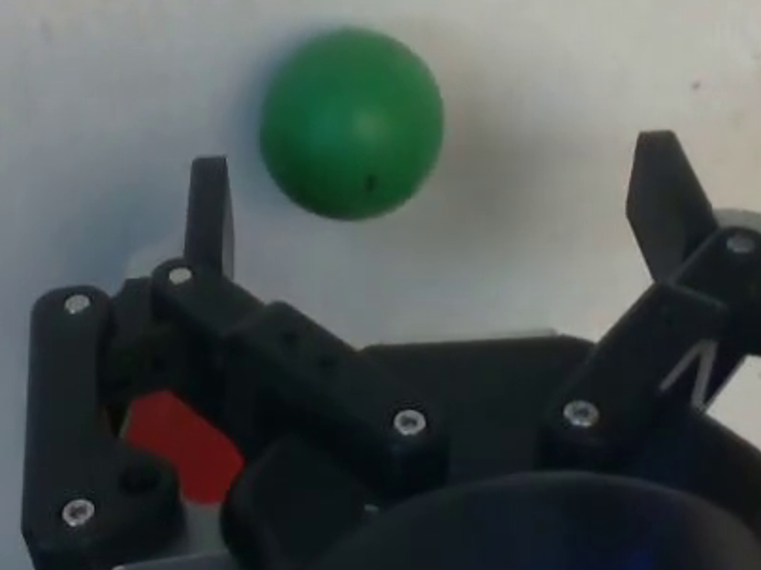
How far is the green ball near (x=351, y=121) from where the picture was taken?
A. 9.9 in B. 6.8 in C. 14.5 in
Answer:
A.
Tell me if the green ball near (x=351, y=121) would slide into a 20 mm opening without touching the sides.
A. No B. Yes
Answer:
A.
